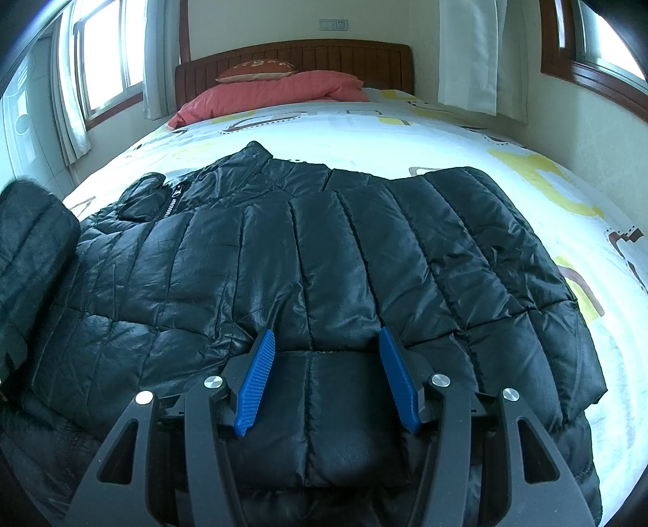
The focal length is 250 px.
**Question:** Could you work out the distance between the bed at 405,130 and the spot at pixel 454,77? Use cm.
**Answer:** 23.0 cm

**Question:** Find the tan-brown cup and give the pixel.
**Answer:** not in the image

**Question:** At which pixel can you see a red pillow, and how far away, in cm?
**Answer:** 276,95, 80.0 cm

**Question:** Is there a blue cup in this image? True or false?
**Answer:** false

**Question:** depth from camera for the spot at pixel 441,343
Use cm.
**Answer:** 10.4 cm

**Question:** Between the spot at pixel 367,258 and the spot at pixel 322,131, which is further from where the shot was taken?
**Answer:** the spot at pixel 322,131

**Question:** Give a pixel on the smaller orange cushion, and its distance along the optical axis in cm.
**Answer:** 255,71, 80.5 cm

